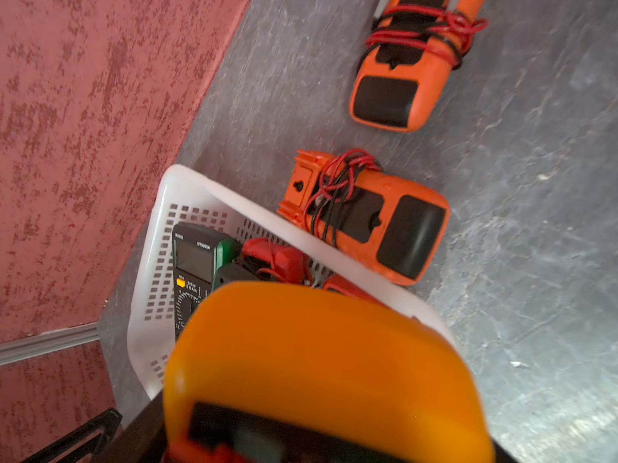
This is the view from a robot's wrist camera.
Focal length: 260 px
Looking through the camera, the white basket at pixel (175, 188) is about 31.9cm away.
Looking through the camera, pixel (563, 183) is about 20.1cm away.
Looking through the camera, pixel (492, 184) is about 22.5cm away.
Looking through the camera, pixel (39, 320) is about 59.9cm away.
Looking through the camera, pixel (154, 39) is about 37.1cm away.
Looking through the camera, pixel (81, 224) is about 49.9cm away.
